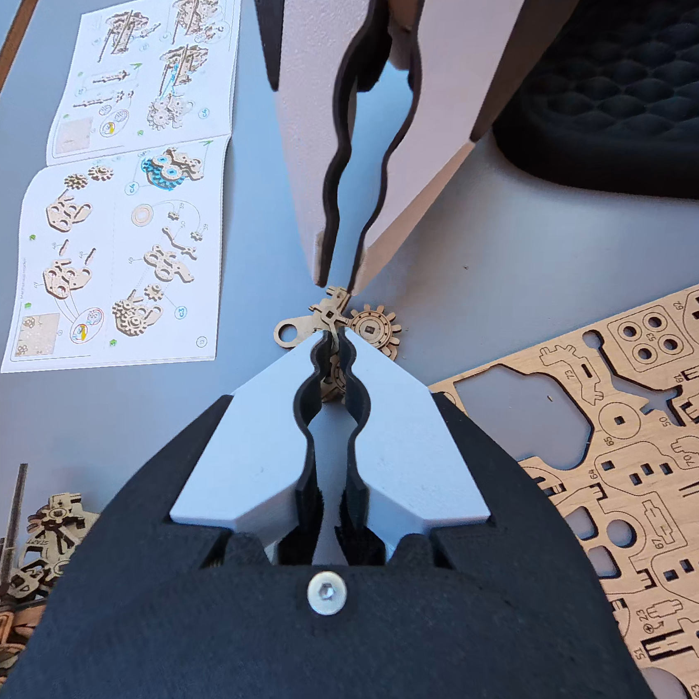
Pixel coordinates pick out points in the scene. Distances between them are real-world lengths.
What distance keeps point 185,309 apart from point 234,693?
182 mm

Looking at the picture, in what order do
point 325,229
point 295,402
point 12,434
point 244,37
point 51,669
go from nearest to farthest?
point 51,669 < point 295,402 < point 325,229 < point 12,434 < point 244,37

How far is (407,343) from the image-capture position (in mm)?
167

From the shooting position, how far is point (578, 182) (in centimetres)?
17.5

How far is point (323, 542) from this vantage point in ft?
0.477

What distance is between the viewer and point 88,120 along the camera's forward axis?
24.1 centimetres

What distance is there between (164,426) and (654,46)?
310 mm

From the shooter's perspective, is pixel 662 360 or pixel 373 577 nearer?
pixel 373 577

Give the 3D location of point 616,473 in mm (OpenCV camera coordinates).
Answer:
(108, 51, 138)

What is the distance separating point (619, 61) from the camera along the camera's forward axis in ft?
0.574

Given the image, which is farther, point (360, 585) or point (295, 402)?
point (295, 402)

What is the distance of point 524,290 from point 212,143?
8.16 inches

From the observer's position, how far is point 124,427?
17.3 cm

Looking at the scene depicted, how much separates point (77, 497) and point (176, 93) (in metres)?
0.264

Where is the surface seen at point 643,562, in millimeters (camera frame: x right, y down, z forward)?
(111, 82, 128)

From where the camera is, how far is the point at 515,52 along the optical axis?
9.6 cm

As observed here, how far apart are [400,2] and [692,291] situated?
0.166 metres

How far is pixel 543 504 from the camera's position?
6.7 cm

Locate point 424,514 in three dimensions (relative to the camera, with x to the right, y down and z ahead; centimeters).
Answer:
(1.4, 3.2, 6.4)

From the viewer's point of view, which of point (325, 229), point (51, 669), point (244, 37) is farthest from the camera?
point (244, 37)

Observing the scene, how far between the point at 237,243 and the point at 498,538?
192mm

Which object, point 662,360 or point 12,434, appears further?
point 12,434

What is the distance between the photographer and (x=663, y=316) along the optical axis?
0.153m
